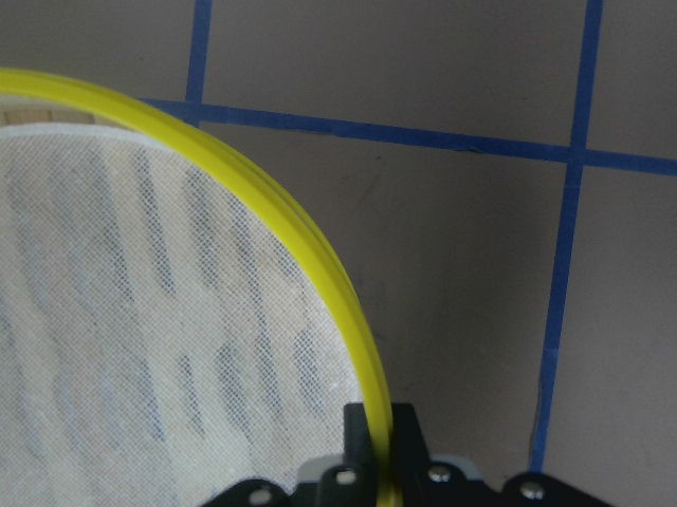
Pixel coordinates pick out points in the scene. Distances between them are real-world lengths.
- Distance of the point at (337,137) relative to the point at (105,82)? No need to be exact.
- 14 centimetres
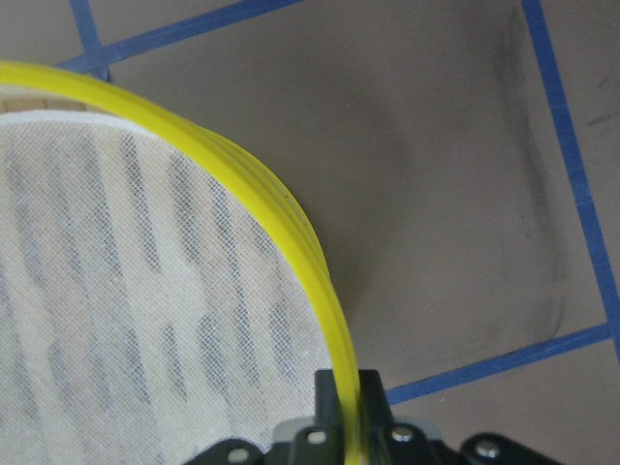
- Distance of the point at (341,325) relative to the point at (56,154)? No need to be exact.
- 11 centimetres
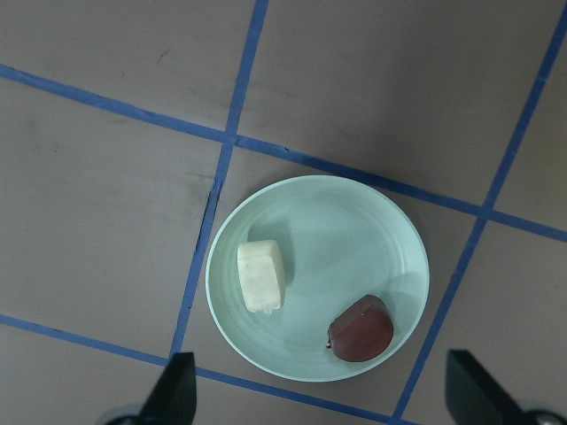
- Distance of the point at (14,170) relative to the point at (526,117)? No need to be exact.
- 45 centimetres
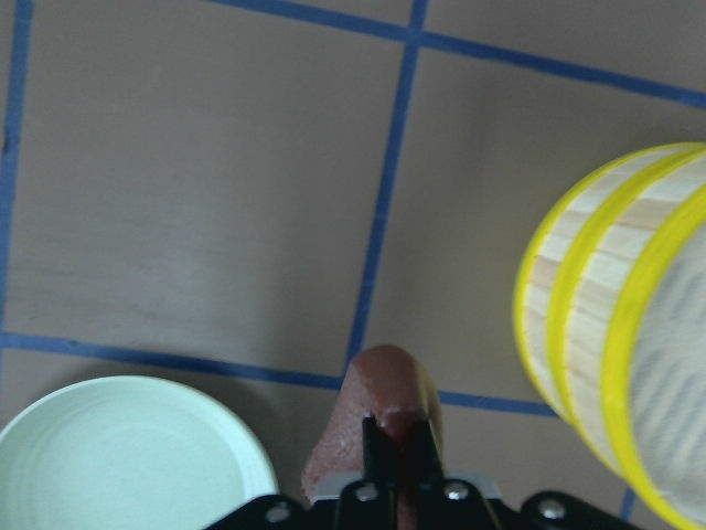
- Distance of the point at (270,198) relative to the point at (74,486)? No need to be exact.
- 25 centimetres
